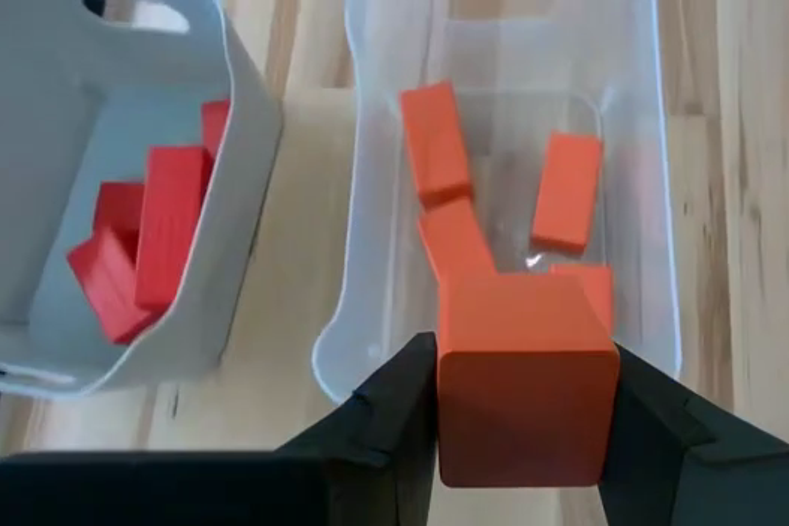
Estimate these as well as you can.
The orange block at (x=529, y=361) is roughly 3 centimetres across.
